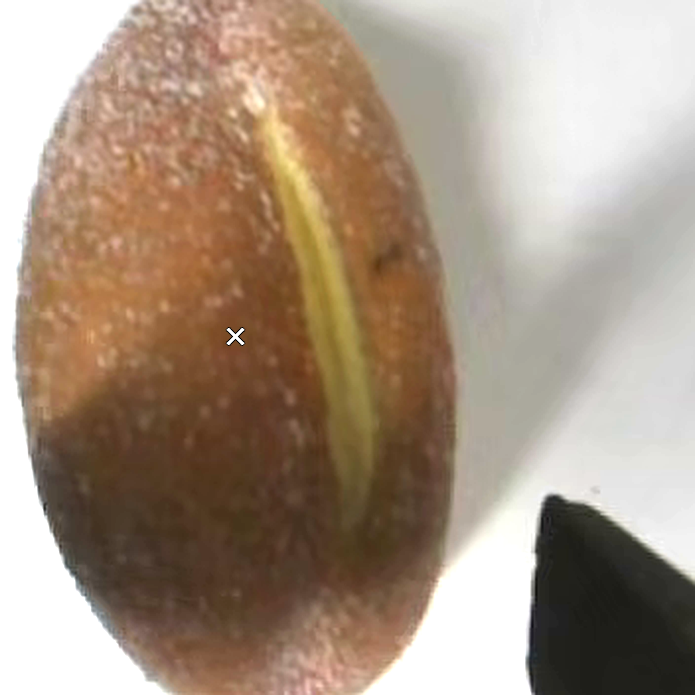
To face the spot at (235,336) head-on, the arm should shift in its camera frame up.
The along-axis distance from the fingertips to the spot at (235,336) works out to 10 mm.
